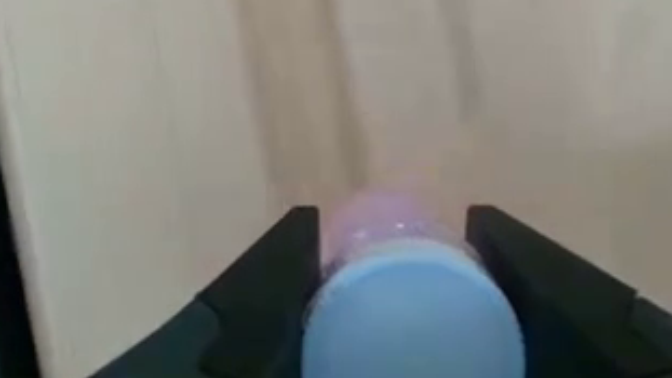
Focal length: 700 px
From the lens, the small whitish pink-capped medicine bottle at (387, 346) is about 8 cm away.
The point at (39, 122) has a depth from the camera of 18 cm.
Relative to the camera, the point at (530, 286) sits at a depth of 8 cm.
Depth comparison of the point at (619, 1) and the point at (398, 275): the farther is the point at (619, 1).
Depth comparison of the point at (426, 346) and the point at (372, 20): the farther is the point at (372, 20).
